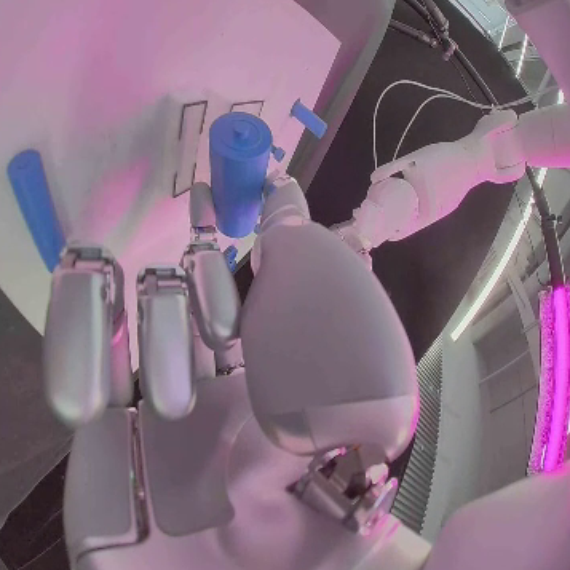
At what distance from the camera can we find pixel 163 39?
0.059 meters

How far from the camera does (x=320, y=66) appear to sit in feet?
0.711

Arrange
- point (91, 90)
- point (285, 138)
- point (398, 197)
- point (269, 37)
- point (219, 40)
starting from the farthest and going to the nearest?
1. point (398, 197)
2. point (285, 138)
3. point (269, 37)
4. point (219, 40)
5. point (91, 90)

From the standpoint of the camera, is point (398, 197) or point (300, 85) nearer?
point (300, 85)

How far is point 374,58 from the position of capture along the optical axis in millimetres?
489

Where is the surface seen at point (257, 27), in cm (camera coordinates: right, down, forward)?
(-1.2, -13.7, 10.0)

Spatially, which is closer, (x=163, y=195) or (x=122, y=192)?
(x=122, y=192)

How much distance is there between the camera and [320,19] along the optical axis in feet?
0.496

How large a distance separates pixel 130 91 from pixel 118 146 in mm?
23

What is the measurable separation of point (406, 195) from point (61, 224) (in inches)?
16.40

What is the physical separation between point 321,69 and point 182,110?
0.233 meters

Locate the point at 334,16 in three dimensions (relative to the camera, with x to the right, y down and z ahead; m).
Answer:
(0.072, -0.245, 0.169)

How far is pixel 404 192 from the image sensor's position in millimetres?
321

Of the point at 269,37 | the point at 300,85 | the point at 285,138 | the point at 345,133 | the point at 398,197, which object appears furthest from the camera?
the point at 345,133

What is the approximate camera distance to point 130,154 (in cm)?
8.4

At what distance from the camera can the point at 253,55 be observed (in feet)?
0.376

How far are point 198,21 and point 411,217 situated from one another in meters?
0.372

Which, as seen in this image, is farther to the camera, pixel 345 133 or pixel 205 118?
pixel 345 133

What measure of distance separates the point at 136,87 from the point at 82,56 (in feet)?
0.100

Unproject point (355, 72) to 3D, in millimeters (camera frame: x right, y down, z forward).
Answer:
(188, -395, 402)

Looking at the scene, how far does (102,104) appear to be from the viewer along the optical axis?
0.055 metres

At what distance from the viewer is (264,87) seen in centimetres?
14.9

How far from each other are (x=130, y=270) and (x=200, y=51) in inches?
5.36
